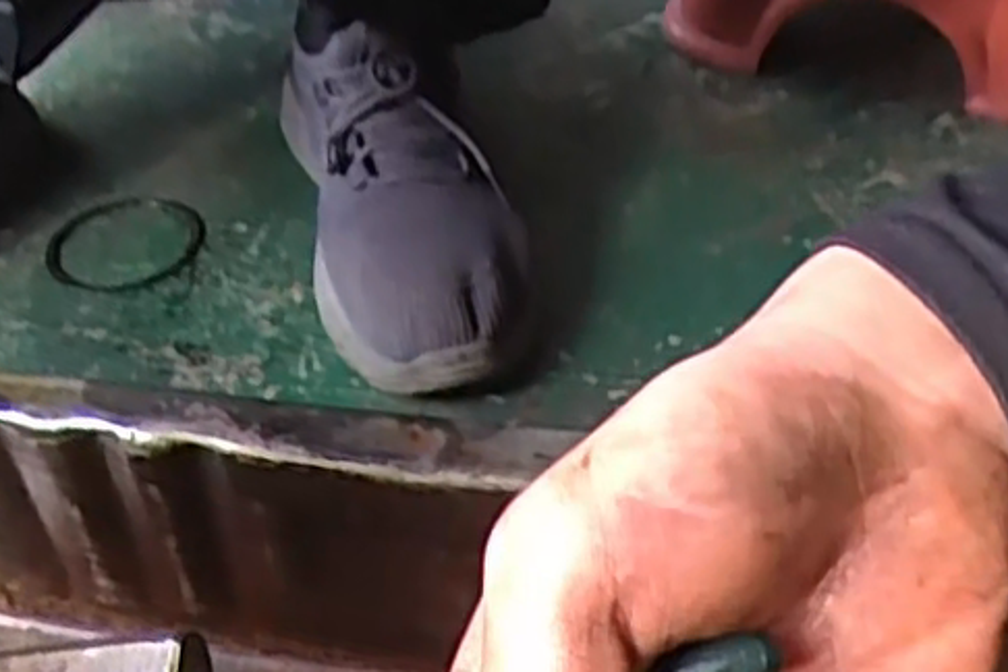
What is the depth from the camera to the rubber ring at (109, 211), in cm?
60.9
